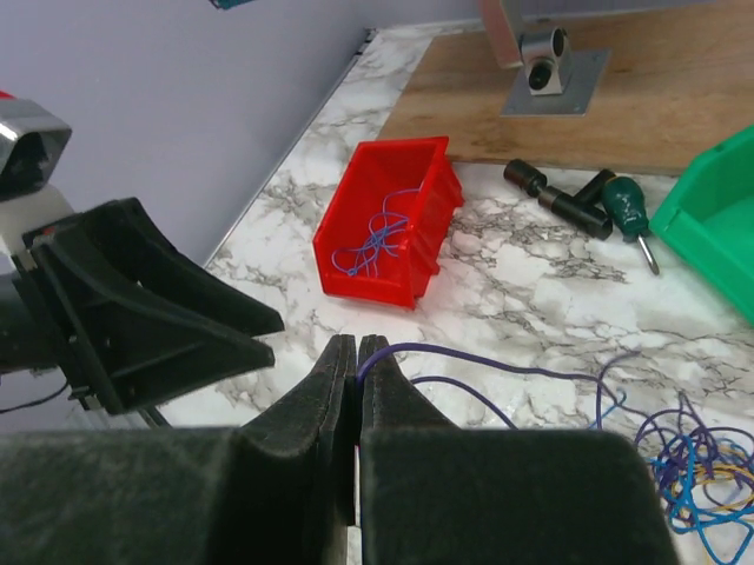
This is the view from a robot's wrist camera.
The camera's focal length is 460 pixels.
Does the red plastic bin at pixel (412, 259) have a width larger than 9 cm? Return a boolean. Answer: True
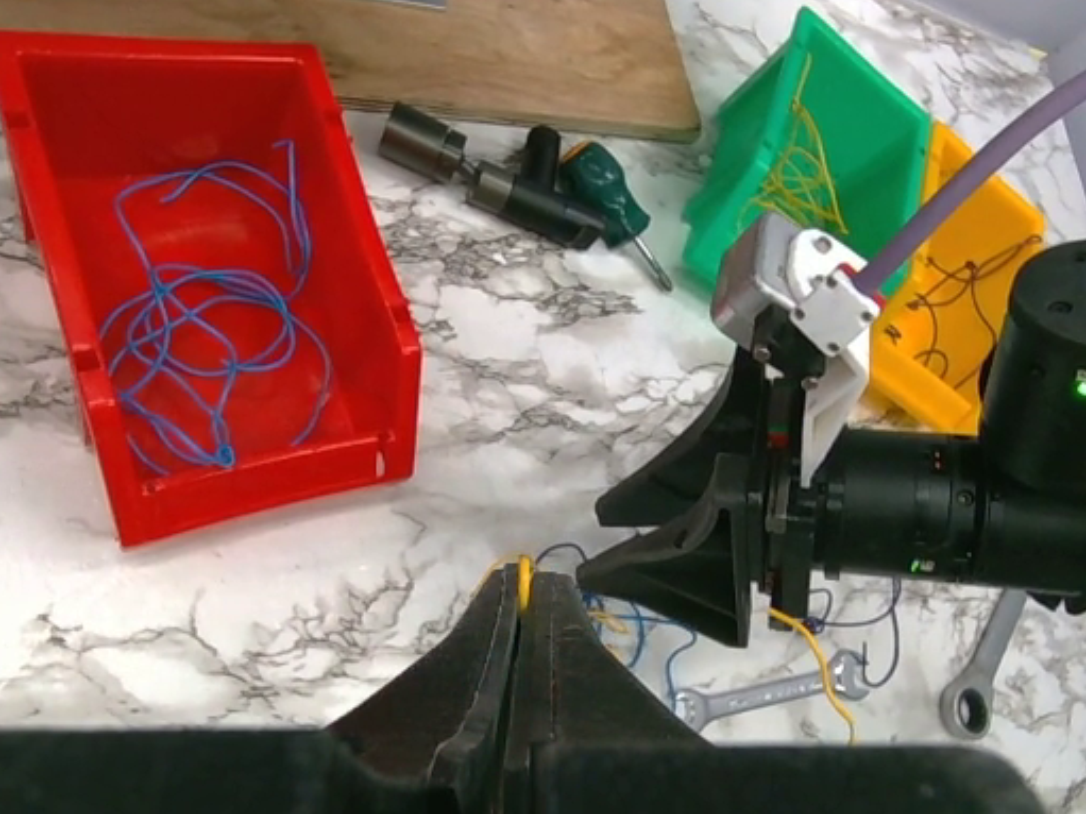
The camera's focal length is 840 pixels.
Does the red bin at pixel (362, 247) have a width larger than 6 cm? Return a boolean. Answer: True
